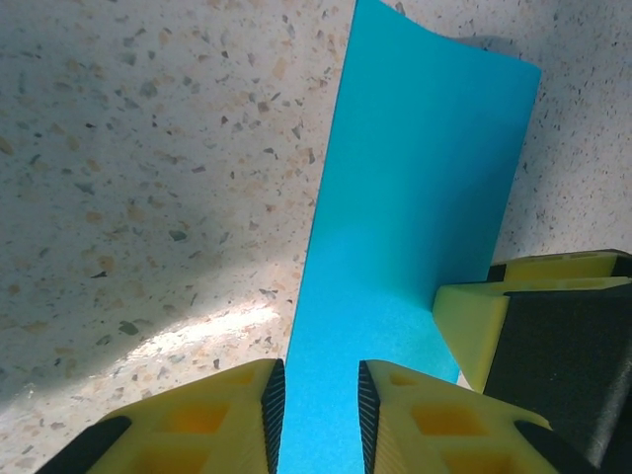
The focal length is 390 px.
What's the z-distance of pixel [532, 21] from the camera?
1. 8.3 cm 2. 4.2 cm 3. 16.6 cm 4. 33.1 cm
3
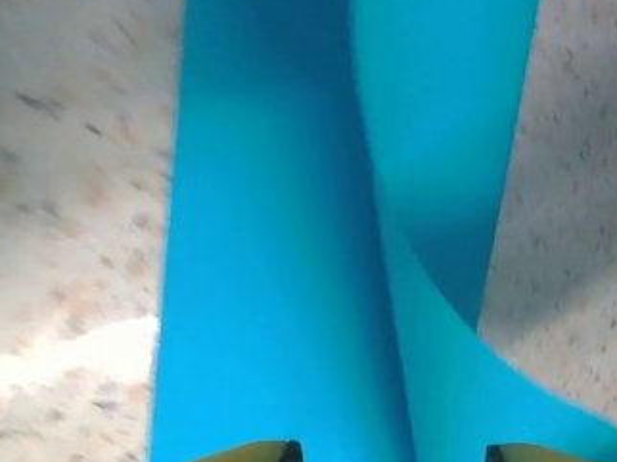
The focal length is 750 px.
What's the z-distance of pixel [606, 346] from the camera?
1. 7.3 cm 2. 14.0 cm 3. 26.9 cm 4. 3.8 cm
3
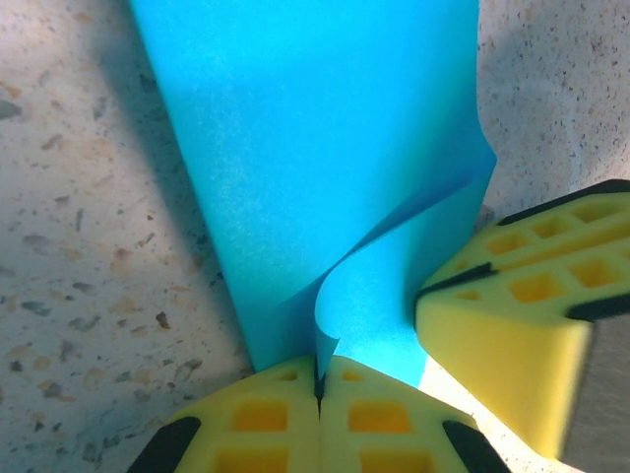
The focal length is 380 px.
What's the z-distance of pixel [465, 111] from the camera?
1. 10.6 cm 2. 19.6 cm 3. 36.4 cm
1
